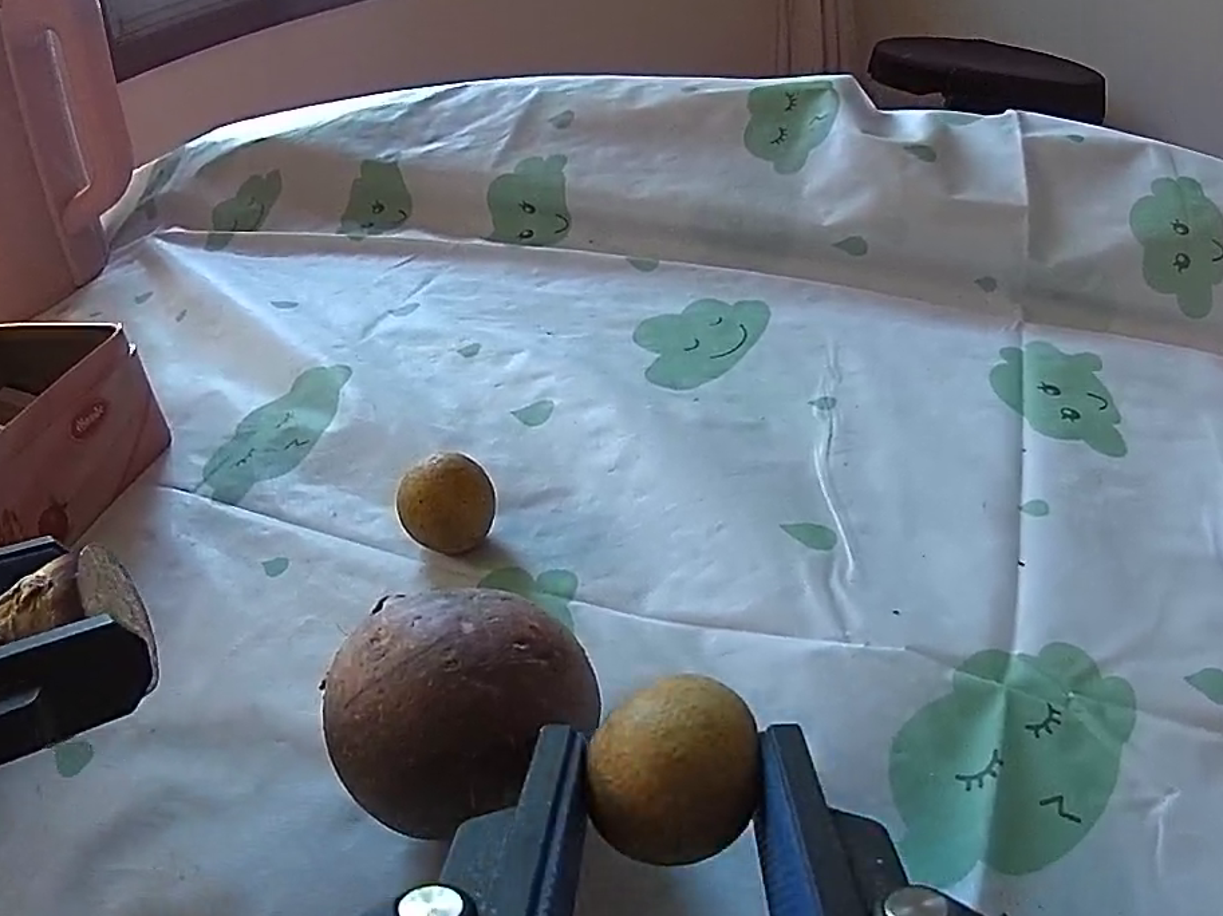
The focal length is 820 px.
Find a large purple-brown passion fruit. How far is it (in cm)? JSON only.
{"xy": [460, 730], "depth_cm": 12.3}
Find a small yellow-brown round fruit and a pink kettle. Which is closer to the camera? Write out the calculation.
Small yellow-brown round fruit: pixel (674, 788), depth ≈ 10.6 cm
Pink kettle: pixel (3, 151), depth ≈ 33.1 cm
Compare the depths: 10.6 < 33.1
Answer: small yellow-brown round fruit
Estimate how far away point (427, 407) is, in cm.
25.8
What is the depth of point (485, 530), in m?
0.206
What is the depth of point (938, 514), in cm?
20.5
